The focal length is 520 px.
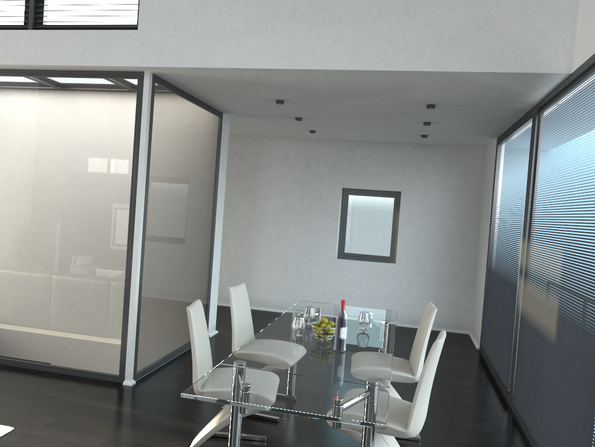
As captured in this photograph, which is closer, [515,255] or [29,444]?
[29,444]

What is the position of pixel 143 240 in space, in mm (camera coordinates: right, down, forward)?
(-1350, 150, 4511)

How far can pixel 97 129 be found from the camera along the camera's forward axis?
451 centimetres

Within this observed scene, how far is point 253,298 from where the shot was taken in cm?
814

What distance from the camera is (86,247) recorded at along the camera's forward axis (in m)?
4.55

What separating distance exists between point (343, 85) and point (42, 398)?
3.51 m

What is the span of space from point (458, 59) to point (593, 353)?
216 centimetres

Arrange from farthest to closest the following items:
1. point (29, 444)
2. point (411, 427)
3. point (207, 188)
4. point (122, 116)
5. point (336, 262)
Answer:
1. point (336, 262)
2. point (207, 188)
3. point (122, 116)
4. point (29, 444)
5. point (411, 427)

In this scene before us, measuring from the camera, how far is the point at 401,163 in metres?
7.64

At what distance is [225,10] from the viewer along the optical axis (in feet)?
13.4

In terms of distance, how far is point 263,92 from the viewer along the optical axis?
490cm

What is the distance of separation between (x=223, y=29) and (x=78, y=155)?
5.57 ft

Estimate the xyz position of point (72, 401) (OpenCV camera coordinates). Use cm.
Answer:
(-175, 139, 402)

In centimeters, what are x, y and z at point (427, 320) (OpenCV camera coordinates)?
(97, 72, 383)

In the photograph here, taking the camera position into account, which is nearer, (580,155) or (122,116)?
(580,155)

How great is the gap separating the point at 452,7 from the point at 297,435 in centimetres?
329

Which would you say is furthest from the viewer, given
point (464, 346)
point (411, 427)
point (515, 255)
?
point (464, 346)

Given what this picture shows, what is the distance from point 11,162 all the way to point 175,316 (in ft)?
6.93

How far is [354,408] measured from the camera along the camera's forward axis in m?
2.35

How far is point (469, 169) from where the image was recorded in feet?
24.4

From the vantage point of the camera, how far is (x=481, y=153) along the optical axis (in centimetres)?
741

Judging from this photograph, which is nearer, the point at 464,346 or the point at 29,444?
the point at 29,444

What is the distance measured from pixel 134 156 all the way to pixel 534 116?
354cm
